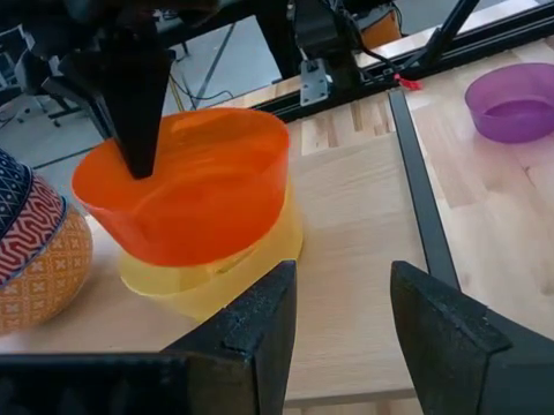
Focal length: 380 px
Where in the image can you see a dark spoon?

I'd need a view that shows the dark spoon, and this one doesn't.

